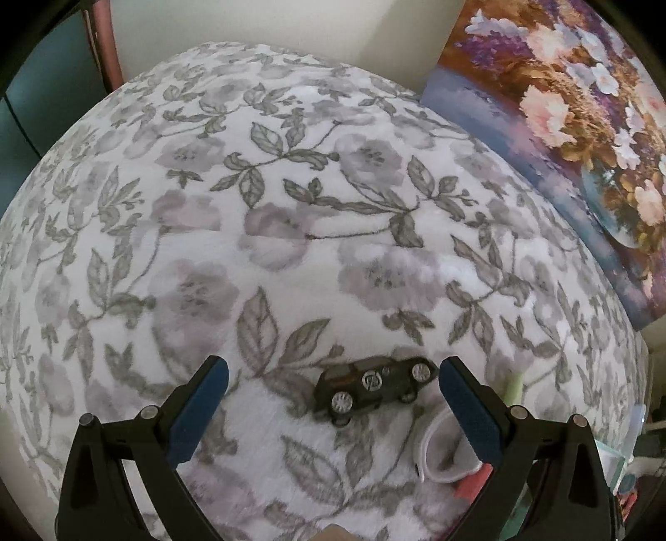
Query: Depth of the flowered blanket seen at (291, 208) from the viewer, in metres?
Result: Roughly 0.177 metres.
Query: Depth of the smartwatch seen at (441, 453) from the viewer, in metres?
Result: Roughly 0.133 metres.
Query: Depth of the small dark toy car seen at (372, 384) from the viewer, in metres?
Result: Roughly 0.117 metres.
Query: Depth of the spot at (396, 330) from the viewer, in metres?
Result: Roughly 0.158 metres.
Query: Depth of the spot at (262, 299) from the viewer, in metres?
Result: Roughly 0.152 metres.
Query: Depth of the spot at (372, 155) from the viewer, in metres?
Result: Roughly 0.208 metres.
